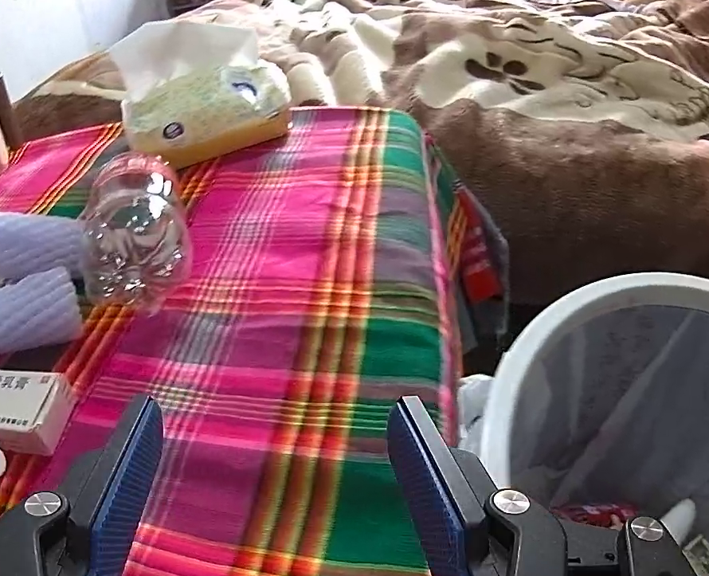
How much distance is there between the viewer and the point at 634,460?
0.288 meters

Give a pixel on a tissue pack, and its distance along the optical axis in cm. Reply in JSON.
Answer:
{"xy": [203, 107], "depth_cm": 35.2}

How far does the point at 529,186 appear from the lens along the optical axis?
1.642 feet

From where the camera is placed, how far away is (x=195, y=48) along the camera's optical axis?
36.7cm

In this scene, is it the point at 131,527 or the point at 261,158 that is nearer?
the point at 131,527

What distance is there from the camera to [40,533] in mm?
61

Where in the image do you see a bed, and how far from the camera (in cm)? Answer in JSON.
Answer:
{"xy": [600, 118], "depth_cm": 58.5}

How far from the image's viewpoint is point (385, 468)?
0.177 metres

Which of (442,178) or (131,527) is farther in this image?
(442,178)

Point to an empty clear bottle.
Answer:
[133,237]

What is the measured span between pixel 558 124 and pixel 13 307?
61.5 cm

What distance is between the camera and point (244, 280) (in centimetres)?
26.3

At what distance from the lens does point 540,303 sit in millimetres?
528

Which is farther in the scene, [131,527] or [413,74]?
[413,74]

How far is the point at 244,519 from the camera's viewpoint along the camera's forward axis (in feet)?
0.531

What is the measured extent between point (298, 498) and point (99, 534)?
0.111 m

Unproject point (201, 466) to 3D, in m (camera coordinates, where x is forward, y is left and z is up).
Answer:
(0.178, 0.058, -0.071)

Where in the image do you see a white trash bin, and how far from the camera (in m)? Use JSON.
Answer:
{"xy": [513, 362], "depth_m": 0.209}

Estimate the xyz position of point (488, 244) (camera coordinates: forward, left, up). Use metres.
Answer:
(0.500, -0.141, 0.045)

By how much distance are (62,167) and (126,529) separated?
438 millimetres

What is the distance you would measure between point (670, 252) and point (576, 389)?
12.75 inches
